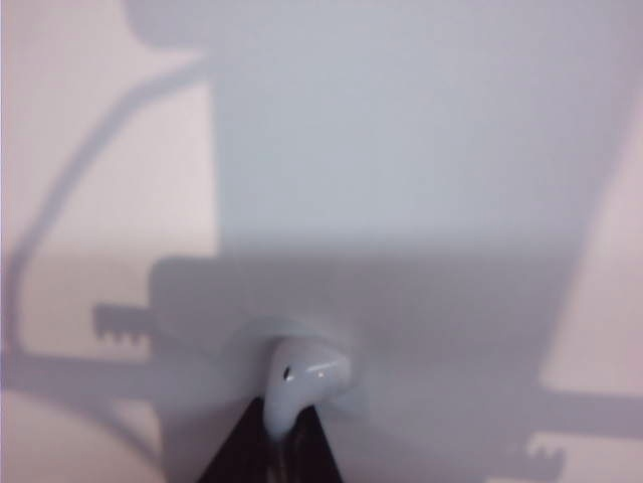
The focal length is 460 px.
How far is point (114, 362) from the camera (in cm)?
10.7
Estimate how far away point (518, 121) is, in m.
0.09
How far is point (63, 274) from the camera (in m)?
0.10
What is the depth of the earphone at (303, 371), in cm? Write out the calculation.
Real size ≈ 1.8 cm
Endpoints: (264, 403), (333, 348)
Apparent size = √((333 - 264)² + (403 - 348)²) = 88 px
Distance from the camera = focal length · real size / apparent size = 460 · 1.8 / 88 = 9.4 cm
